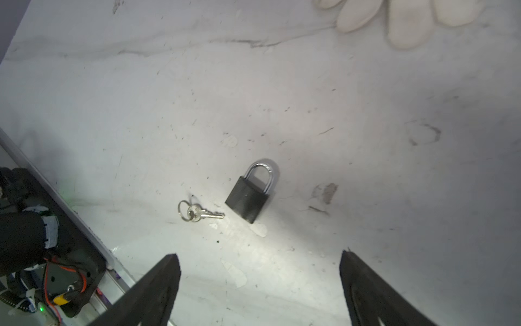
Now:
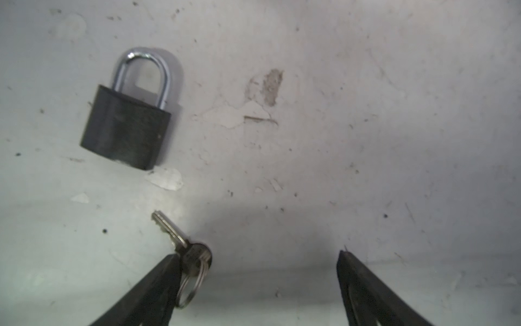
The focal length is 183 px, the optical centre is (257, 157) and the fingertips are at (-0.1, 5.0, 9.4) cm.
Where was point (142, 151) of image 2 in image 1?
[250, 212]
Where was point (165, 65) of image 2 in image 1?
[272, 172]
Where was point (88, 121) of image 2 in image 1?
[230, 192]
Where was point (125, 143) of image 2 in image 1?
[245, 207]
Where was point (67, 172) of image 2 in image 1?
[212, 210]
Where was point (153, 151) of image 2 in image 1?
[256, 215]
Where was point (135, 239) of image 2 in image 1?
[235, 257]
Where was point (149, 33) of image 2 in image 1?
[266, 150]
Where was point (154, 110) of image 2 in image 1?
[263, 195]
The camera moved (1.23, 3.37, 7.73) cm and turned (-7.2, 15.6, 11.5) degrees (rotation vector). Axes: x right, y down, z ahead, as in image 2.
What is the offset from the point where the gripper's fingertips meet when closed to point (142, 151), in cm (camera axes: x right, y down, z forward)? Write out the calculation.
Match in image 1: (250, 212)
Lens distortion: small
With the camera's turn undone = (250, 212) rotated by (7.2, -15.6, -11.5) degrees = (209, 195)
Disparity in x = 209 − 142 = 67 px
Pixels from centre = 209 − 257 = -48 px
Depth = (focal length × move right − pixels from centre × move ahead) ÷ disparity = (183 × 1.23 − (-48) × 7.73) ÷ 67 = (225.09 − (-371.04)) ÷ 67 = 596.13 ÷ 67 = 8.9 cm
Right of the camera = (x − centre x) × depth ÷ focal length = (142 − 257) × 8.9 ÷ 183 = -5.6 cm
Down from the camera = (y − centre y) × depth ÷ focal length = (151 − 157) × 8.9 ÷ 183 = -0.3 cm
Offset = (right, down, depth) − fingertips = (-5.6, -0.3, 8.9) − (-0.1, 5.0, 9.4) = (-5.5, -5.3, -0.5) cm
Would the fingertips close on that exact spot? no
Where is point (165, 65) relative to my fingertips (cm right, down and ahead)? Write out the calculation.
Match in image 1: (272, 172)
Lens distortion: small, but non-square pixels can throw off triangulation
Depth ≈ 8.6 cm
Right of the camera ≈ -4.3 cm
Down from the camera ≈ -4.1 cm
Offset = (right, down, depth) − fingertips = (-4.3, -4.1, 8.6) − (-0.1, 5.0, 9.4) = (-4.2, -9.1, -0.8) cm
Would the fingertips close on that exact spot? no
